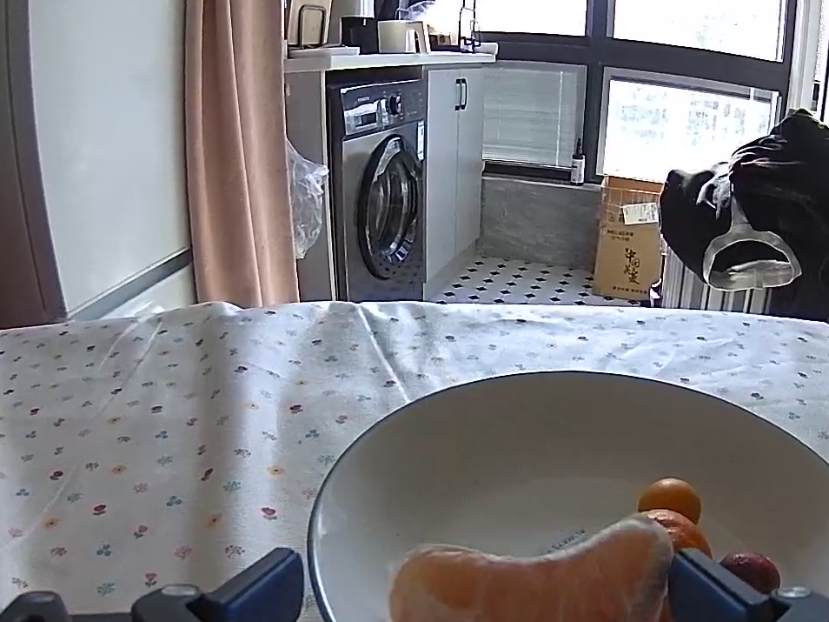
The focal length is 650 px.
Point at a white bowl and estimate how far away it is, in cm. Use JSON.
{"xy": [522, 464], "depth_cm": 27.8}
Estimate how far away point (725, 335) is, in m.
0.447
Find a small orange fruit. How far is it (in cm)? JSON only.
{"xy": [677, 488], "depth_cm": 24.5}
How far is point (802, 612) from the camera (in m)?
0.088
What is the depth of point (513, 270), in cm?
263.2
